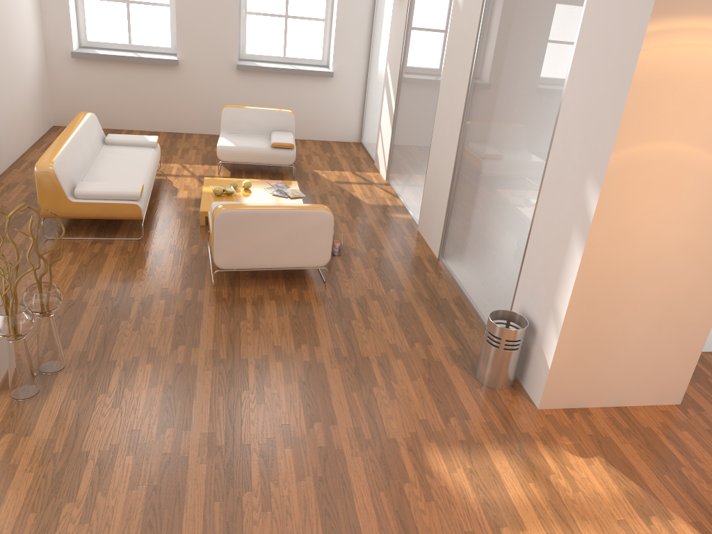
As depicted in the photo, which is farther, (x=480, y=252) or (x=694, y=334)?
(x=480, y=252)

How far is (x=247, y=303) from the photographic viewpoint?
4610mm

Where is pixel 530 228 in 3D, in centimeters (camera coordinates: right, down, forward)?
(112, -25, 395)

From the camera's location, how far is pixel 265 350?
161 inches

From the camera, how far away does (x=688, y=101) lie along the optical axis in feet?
10.0

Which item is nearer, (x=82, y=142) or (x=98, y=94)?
(x=82, y=142)

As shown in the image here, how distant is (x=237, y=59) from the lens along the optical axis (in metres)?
8.44

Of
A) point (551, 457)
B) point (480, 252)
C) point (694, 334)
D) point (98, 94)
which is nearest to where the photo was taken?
point (551, 457)

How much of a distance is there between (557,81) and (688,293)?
146cm

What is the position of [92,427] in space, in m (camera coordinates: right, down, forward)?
(-1.40, 0.85, 3.27)

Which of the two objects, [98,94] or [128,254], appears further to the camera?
[98,94]

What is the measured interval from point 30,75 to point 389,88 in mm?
4332

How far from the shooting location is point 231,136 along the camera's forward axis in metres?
7.47

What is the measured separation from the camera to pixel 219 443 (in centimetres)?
326

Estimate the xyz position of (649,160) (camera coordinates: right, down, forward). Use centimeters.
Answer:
(150, -55, 316)

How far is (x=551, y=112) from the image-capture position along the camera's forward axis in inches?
147

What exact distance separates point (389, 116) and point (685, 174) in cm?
471

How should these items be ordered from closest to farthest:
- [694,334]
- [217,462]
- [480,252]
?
[217,462] < [694,334] < [480,252]

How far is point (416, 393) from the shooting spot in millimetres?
3818

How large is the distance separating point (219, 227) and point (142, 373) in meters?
1.26

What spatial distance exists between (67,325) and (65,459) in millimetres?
1297

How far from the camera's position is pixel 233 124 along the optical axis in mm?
7584

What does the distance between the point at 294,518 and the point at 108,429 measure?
3.76ft
